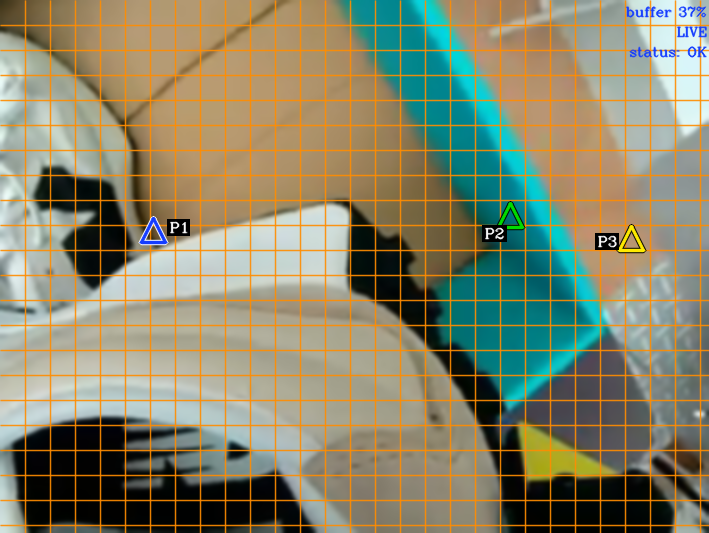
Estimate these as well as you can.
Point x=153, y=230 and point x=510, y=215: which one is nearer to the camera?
point x=510, y=215
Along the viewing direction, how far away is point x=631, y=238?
123.3 centimeters
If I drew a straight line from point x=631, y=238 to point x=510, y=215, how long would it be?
121.9 centimeters
